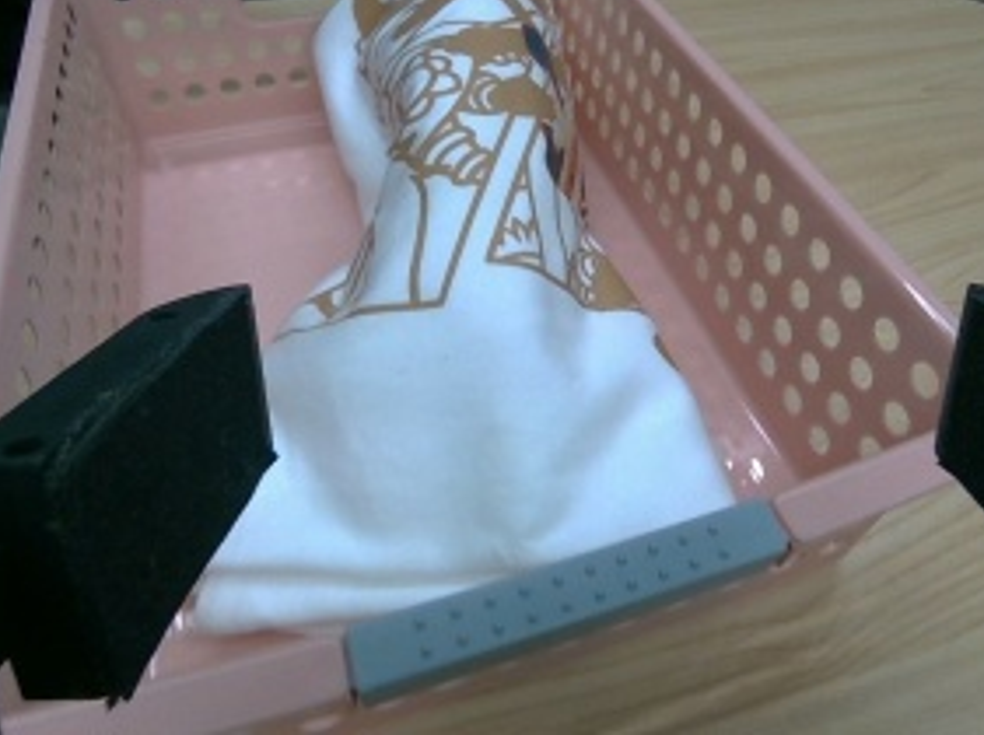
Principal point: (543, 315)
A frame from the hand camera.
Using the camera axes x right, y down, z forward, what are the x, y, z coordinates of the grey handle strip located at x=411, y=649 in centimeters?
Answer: -2.1, 5.4, 12.2
